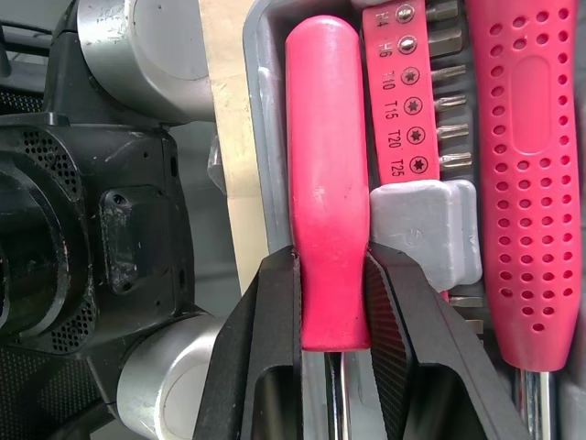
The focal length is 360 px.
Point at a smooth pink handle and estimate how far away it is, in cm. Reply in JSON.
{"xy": [324, 137], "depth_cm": 9.0}
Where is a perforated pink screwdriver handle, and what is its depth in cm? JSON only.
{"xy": [526, 184], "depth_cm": 9.3}
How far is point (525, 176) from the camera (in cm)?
9.1
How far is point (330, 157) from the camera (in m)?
0.089
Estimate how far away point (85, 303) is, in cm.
20.4
